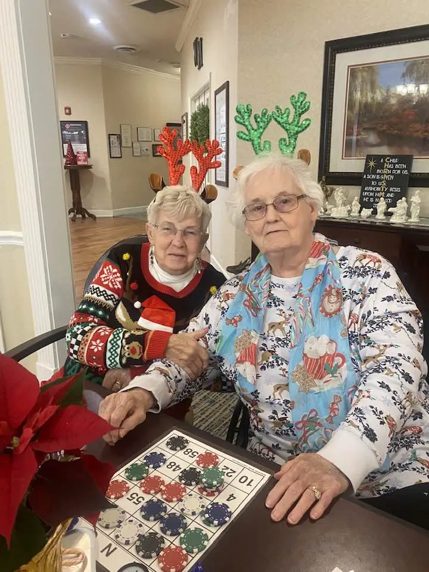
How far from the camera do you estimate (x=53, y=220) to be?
82.6 inches

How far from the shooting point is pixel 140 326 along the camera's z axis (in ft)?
5.02

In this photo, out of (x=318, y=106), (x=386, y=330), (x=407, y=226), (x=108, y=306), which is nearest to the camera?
(x=386, y=330)

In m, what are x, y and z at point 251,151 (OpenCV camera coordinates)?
(0.30, -1.08, 3.44)

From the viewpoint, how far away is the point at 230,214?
4.87 ft

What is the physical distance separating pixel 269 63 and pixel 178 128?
25.5 ft

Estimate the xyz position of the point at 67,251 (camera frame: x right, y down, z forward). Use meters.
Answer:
(-0.76, -0.18, 2.21)

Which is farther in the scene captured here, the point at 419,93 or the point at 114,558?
the point at 419,93

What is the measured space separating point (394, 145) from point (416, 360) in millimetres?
2264

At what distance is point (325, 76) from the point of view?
9.93 feet

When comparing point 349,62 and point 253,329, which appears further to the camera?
point 349,62

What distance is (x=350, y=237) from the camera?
2658 mm

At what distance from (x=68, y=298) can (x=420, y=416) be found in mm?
1768

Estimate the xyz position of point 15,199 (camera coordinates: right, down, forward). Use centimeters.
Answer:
(-101, -44, 217)

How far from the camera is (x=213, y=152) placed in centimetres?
171

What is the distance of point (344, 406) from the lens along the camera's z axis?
1.12 meters

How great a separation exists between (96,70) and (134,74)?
3.17 ft

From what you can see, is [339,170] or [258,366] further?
[339,170]

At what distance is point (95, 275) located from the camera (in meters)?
1.60

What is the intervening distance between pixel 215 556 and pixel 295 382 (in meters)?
0.56

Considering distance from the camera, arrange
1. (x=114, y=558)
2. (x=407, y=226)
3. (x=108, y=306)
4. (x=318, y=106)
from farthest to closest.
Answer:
1. (x=318, y=106)
2. (x=407, y=226)
3. (x=108, y=306)
4. (x=114, y=558)

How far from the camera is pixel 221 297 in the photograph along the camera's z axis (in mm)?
1349

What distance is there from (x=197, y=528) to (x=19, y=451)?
0.45 meters
